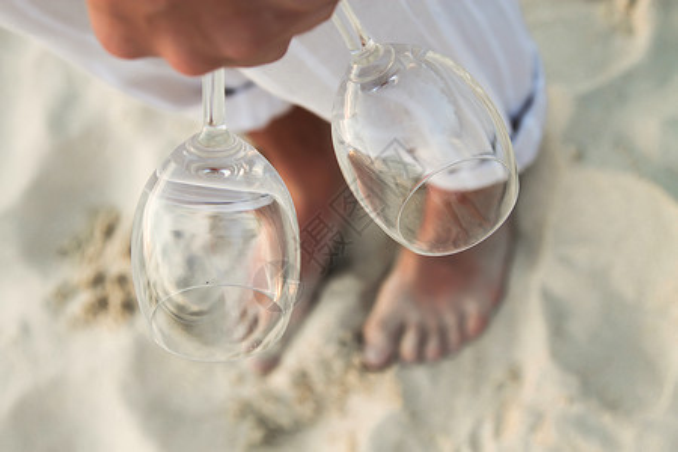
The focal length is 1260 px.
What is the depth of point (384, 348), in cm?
86.5
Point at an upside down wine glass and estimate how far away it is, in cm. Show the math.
Location: (216, 244)
Edge pixels: (213, 73), (216, 359)
Size in the image = √((216 − 213)² + (359 − 73)²) = 286 px
Actual size ≈ 13.5 cm
Distance = focal length × actual size / size in the image = 1260 × 13.5 / 286 = 59.5 cm
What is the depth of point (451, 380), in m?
0.845
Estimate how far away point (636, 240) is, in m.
0.850
